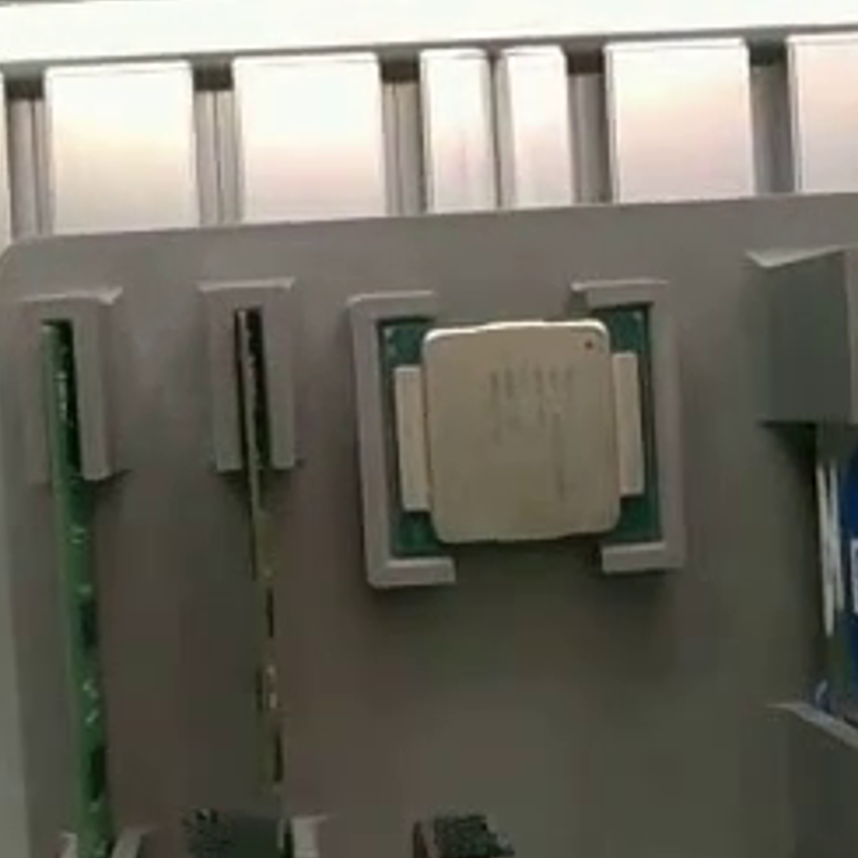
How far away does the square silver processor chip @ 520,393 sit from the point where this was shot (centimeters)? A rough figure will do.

27 centimeters.

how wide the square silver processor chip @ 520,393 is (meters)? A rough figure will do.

0.04 meters.

